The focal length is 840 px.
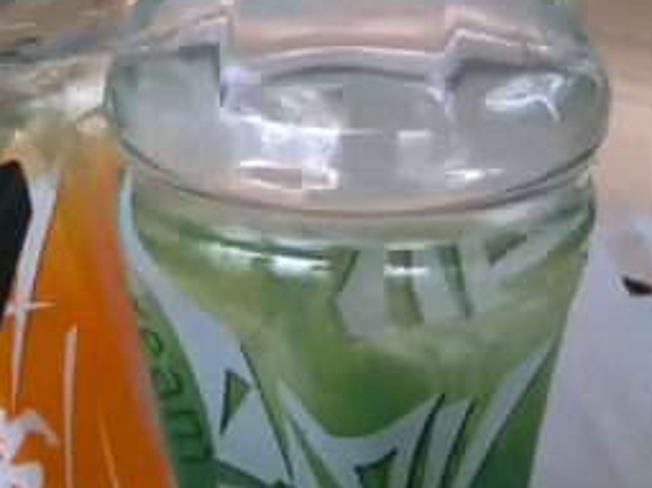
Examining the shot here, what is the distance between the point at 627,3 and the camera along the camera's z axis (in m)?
0.405

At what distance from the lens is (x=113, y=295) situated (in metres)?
0.196

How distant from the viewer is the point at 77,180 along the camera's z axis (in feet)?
0.589

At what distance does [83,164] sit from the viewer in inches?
7.04

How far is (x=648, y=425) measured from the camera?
25.0 cm

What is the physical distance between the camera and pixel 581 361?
0.275m

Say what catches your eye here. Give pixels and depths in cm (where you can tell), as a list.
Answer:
- orange-label bottle (37, 450): 19.7 cm
- green-label bottle (354, 272)

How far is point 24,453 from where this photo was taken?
19.7cm
